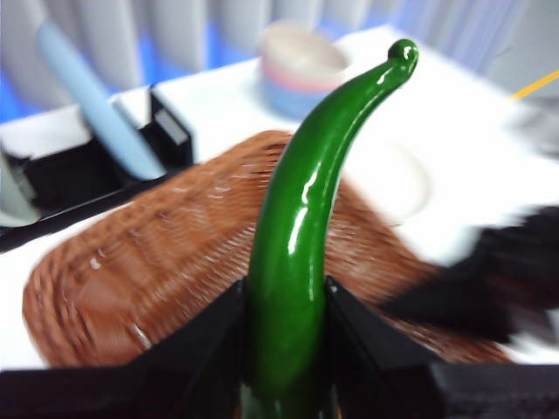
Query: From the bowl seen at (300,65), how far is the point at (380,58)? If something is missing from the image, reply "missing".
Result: 312 mm.
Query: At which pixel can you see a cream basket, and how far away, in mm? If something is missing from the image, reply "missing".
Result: missing
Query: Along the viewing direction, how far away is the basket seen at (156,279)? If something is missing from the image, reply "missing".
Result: 371 mm.
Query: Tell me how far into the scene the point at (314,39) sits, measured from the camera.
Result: 689 mm.
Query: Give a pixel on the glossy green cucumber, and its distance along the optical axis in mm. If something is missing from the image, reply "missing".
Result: (300,228), 108 mm
